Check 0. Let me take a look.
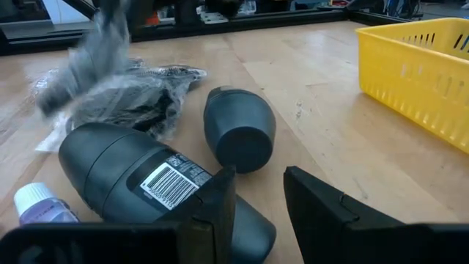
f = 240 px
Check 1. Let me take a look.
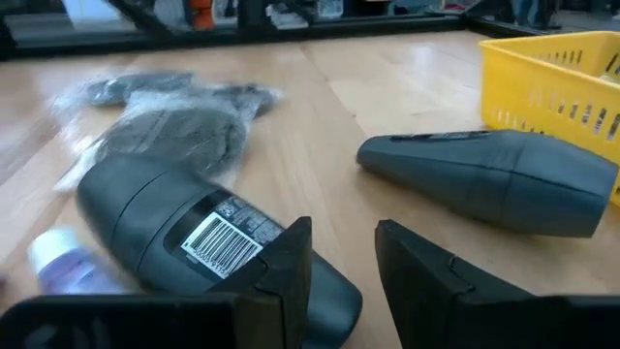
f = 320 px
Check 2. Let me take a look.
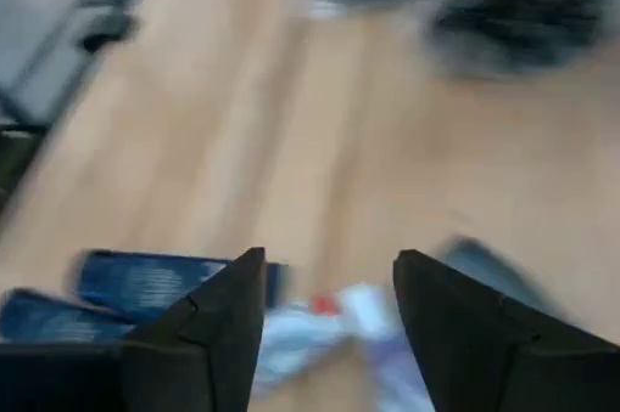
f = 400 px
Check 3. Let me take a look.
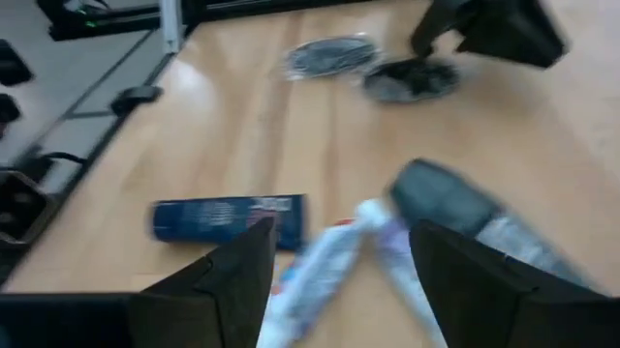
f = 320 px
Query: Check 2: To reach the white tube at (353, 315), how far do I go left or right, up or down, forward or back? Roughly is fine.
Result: That's 16 millimetres to the right, 53 millimetres down and 47 millimetres forward.
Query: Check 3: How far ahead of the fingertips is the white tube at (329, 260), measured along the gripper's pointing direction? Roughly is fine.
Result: Roughly 64 millimetres.
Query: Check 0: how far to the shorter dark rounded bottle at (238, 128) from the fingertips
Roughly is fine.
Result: Something like 27 millimetres.
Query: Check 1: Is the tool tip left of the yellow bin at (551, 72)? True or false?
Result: True.
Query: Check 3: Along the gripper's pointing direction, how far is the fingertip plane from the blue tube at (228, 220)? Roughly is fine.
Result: Approx. 93 millimetres.
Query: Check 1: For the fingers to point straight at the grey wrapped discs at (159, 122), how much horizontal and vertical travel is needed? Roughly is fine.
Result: The offset is 111 millimetres to the left and 16 millimetres up.
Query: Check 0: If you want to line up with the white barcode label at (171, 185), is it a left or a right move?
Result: Left, that's it.
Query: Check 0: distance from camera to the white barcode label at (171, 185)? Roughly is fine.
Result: Maybe 103 millimetres.
